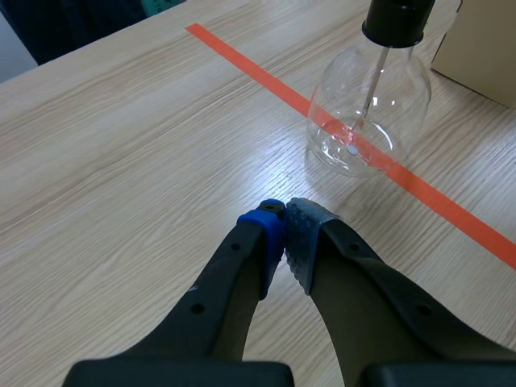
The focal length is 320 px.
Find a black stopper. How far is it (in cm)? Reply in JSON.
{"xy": [395, 23], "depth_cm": 19.0}
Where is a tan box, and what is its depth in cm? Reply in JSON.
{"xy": [476, 56], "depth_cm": 32.0}
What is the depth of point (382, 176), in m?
0.288
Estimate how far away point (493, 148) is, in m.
0.299
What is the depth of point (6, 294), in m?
0.245
